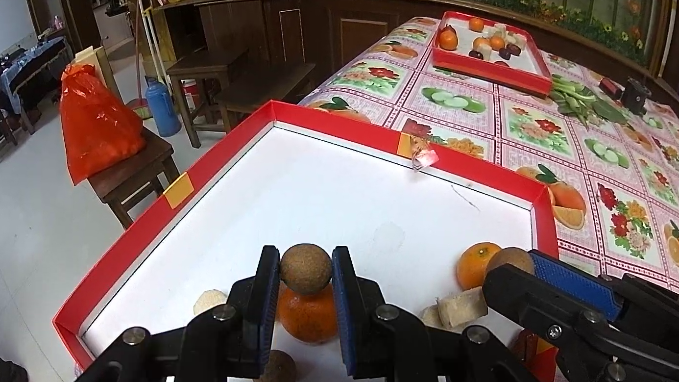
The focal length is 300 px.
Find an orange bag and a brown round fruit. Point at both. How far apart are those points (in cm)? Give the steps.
Orange bag: pixel (100, 131), depth ≈ 68.3 cm
Brown round fruit: pixel (307, 270), depth ≈ 10.9 cm
Offset in the image plane ≈ 58.1 cm
Depth offset = 68.3 − 10.9 = 57.4 cm
Distance = √(offset in the image plane² + depth offset²) = √(58.1² + 57.4²) = 81.7 cm
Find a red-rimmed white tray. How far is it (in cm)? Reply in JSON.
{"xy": [527, 73], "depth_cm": 33.4}
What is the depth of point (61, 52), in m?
2.364
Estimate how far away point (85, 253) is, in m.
1.089
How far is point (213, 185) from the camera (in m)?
0.240
